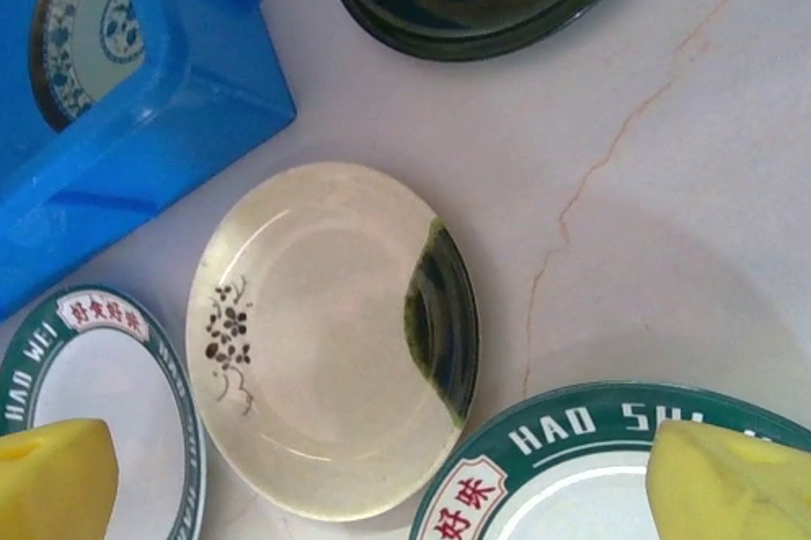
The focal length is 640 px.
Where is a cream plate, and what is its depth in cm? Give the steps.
Pixel: (320, 340)
Edges: (332, 162), (332, 521)
Size in the image = 521 - 162 = 359 px
Physical size ≈ 15.1 cm
Distance = focal length · physical size / size in the image = 640 · 15.1 / 359 = 26.9 cm
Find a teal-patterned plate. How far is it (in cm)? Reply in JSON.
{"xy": [90, 20], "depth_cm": 38.8}
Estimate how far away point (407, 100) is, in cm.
28.3
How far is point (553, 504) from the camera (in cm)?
23.5
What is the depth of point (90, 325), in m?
0.364
